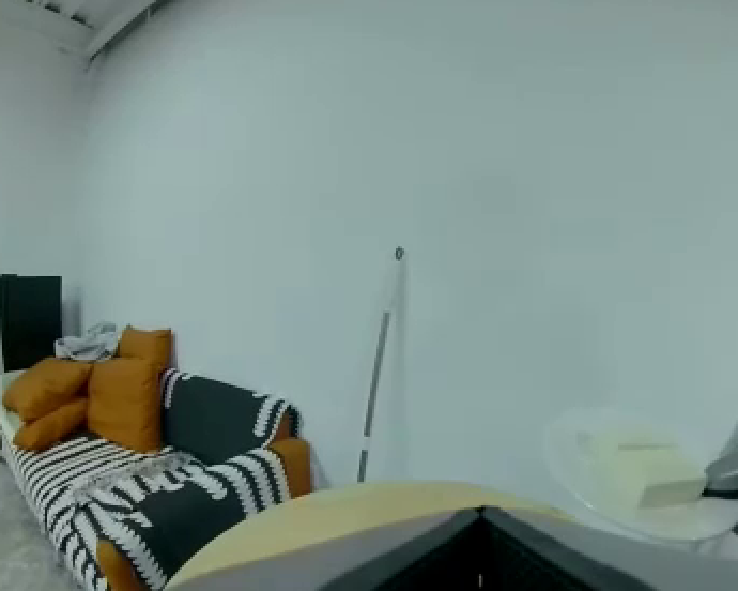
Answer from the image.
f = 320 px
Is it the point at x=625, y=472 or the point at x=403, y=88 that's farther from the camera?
point at x=403, y=88

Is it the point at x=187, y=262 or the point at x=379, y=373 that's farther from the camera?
point at x=187, y=262

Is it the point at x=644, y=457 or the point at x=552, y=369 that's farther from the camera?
point at x=552, y=369

